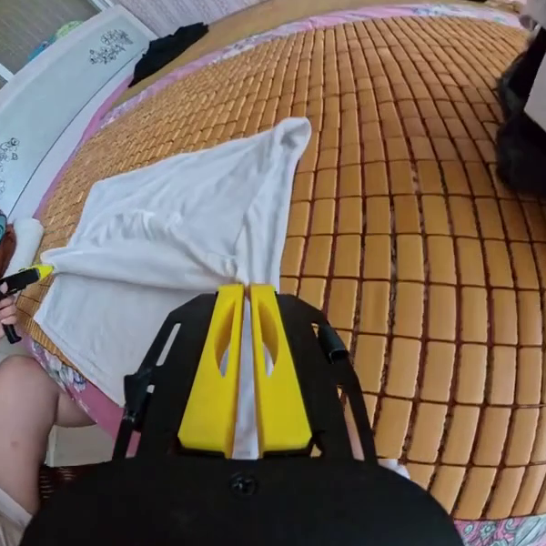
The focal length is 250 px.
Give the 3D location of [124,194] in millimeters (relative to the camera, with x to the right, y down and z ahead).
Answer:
(-241, -133, 363)

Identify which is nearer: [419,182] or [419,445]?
[419,445]

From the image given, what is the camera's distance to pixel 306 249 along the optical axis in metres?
0.199

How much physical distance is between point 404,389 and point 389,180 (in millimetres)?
158

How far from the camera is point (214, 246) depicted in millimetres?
230

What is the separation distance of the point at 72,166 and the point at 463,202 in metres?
1.085

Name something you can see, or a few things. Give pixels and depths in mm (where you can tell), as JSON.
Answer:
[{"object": "shirt", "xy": [170, 222], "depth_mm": 268}, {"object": "white headboard", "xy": [61, 85]}]

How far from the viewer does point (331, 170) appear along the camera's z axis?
0.732 feet

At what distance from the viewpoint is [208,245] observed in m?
0.234

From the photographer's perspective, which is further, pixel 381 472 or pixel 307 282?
pixel 307 282

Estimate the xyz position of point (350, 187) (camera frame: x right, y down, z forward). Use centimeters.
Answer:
(6.6, -7.2, 20.6)

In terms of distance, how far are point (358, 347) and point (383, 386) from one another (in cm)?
2.9

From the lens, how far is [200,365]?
7.4 cm

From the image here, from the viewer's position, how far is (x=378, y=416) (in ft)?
0.427

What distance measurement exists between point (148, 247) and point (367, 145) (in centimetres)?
25.2

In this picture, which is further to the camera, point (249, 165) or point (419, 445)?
point (249, 165)

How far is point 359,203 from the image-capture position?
19.7 centimetres

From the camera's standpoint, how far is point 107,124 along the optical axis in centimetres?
74.7
